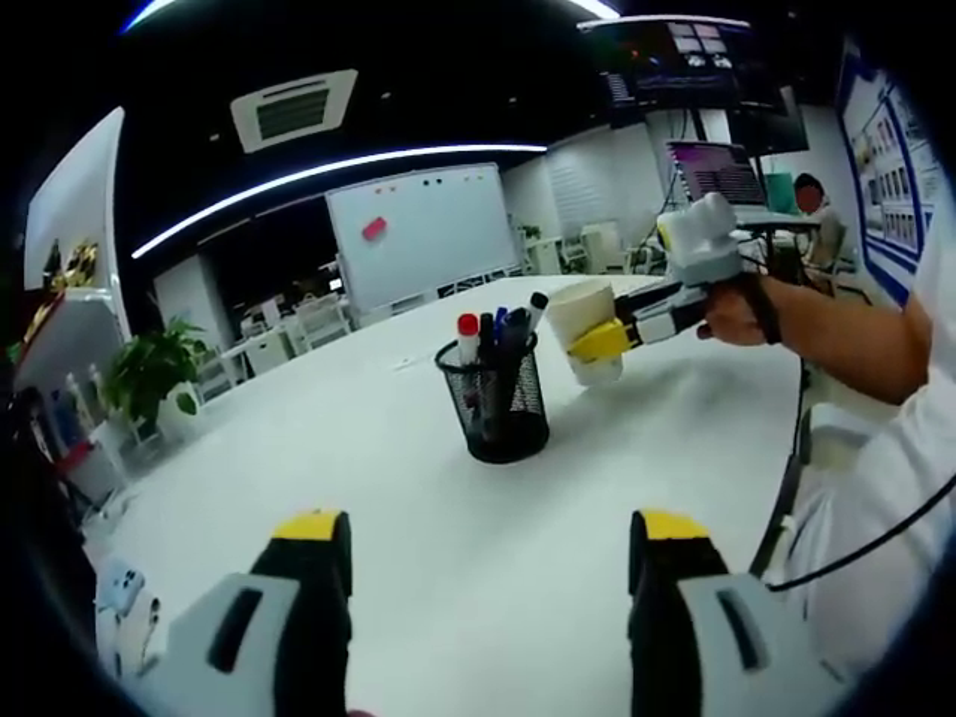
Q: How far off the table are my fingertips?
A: 3.7 inches
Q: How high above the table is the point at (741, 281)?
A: 4.6 inches
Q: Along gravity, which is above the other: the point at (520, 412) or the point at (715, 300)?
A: the point at (715, 300)
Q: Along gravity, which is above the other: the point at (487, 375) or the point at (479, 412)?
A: the point at (487, 375)
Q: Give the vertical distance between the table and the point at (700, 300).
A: 4.3 inches
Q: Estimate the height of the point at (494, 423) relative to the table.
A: 1.7 inches
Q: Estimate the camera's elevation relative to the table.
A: 7.3 inches
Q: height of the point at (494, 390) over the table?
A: 2.9 inches
